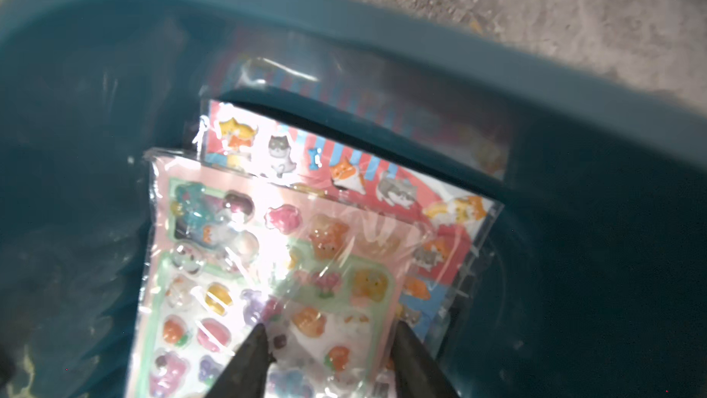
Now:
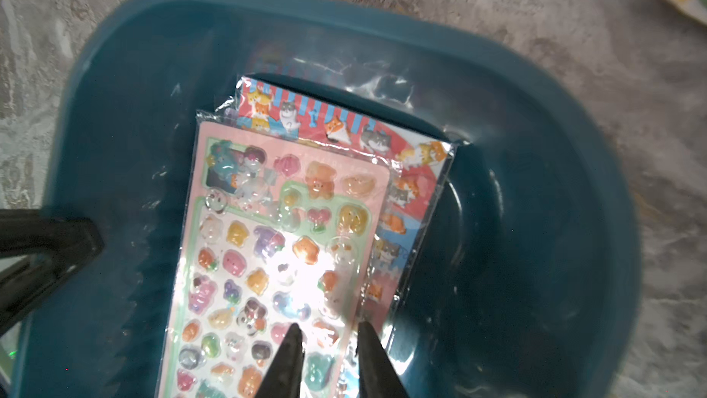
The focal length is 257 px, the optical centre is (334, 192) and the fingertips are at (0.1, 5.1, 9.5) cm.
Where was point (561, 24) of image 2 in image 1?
[692, 75]
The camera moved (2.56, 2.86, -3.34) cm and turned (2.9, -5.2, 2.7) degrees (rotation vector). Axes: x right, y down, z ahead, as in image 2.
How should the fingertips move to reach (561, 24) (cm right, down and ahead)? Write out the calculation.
In image 1: (692, 75)
Lens distortion: small
With the camera's turn undone = (692, 75) rotated by (-2.9, 5.2, -2.7) degrees = (753, 56)
Disparity in x = 753 − 561 = 192 px
Pixels from centre = 753 − 334 = 419 px
Depth = (focal length × move right − pixels from centre × move ahead) / disparity = (257 × 2.56 − 419 × (-3.34)) / 192 = (657.92 − (-1399.46)) / 192 = 2057.38 / 192 = 10.7 cm
Right of the camera ≈ 9.6 cm
Down from the camera ≈ -6.5 cm
From the fingertips = (right, down, depth) − fingertips = (9.6, -6.5, 10.7) − (0.1, 5.1, 9.5) = (9.5, -11.6, 1.2) cm
Between the fingers? no
